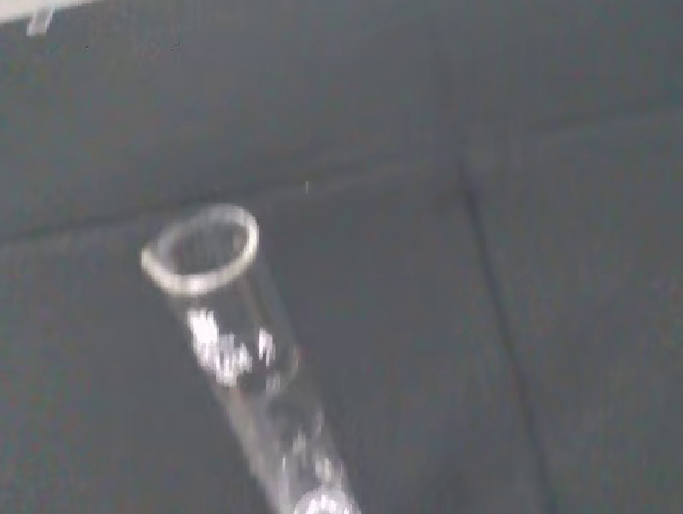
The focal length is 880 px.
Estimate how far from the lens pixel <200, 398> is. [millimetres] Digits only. 455
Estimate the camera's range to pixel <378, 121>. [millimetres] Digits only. 598
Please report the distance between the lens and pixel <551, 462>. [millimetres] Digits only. 384
